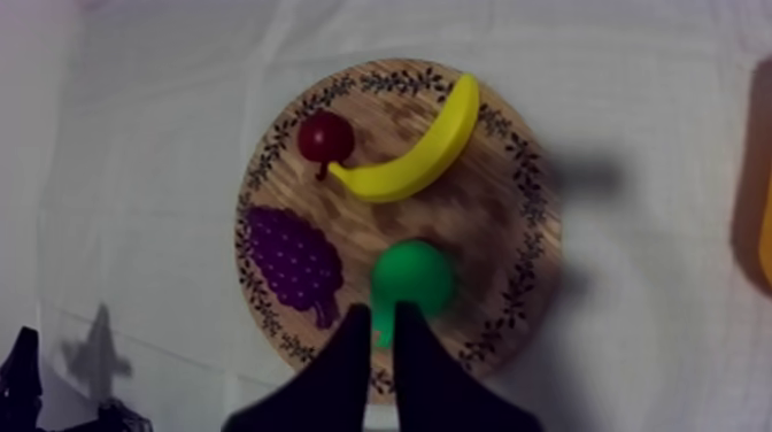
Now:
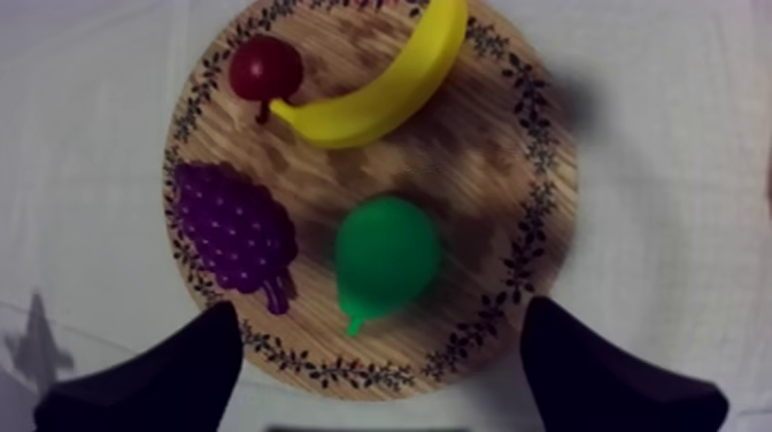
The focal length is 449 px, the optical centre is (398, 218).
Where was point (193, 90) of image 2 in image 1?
[265, 149]
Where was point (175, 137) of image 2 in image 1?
[248, 185]
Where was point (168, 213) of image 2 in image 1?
[238, 245]
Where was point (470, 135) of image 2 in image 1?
[479, 195]
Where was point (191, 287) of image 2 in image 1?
[252, 307]
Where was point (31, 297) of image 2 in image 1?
[98, 309]
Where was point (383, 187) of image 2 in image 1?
[412, 234]
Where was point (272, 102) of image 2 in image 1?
[330, 164]
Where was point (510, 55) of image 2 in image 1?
[512, 134]
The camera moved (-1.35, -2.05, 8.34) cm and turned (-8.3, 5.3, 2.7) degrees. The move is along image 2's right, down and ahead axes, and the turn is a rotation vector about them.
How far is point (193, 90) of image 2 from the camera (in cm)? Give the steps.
Match in image 1: (265, 149)
Lens distortion: too large to triangulate
Depth by eye: about 31.5 cm
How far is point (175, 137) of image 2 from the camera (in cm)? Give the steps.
Match in image 1: (248, 185)
Lens distortion: too large to triangulate
Depth by eye: about 32.2 cm
